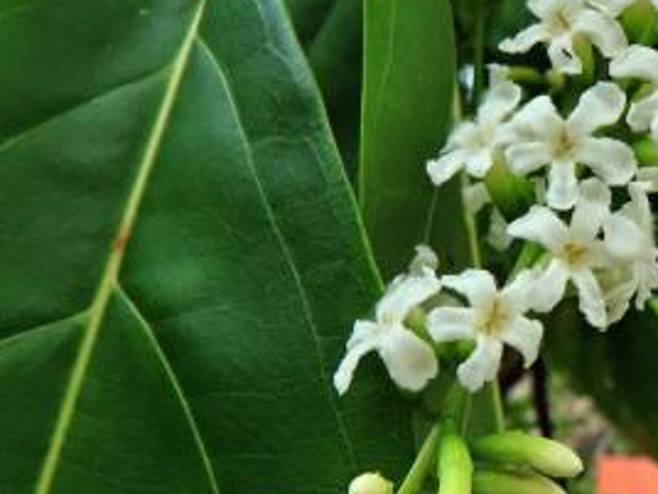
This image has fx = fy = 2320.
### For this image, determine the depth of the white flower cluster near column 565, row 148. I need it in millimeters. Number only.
260

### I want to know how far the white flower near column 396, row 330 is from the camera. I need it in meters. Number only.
0.252

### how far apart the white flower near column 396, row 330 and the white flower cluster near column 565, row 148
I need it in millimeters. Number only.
28

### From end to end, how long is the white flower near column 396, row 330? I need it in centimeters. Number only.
1.8

